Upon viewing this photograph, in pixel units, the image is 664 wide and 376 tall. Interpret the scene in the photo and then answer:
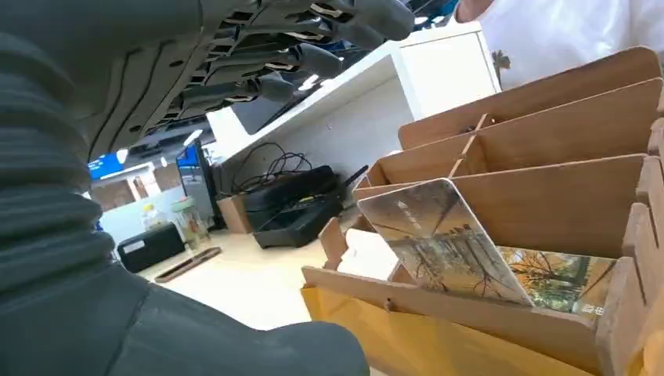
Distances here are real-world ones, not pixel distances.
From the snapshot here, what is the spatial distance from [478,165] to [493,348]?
13.0 centimetres

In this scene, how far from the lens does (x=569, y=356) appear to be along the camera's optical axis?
0.346 ft

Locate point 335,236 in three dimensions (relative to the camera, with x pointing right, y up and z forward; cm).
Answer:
(-0.3, -3.4, 26.9)

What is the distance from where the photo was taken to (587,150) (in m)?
0.184

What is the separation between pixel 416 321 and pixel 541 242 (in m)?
0.077

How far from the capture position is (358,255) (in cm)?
25.8

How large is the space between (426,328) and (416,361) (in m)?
0.030

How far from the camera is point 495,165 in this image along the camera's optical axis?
228 mm

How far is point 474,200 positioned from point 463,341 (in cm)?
8.2

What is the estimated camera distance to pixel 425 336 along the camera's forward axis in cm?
15.9

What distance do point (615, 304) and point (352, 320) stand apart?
143 mm

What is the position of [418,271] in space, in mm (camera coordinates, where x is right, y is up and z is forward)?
(34, -34, 146)

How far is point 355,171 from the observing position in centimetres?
79.7

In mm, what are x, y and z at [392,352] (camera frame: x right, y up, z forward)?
(30, -89, 188)

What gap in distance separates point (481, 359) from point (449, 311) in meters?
0.022

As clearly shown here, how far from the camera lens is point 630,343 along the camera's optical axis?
10.0 centimetres

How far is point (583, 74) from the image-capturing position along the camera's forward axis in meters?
0.196

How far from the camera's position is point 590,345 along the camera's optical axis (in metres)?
0.099
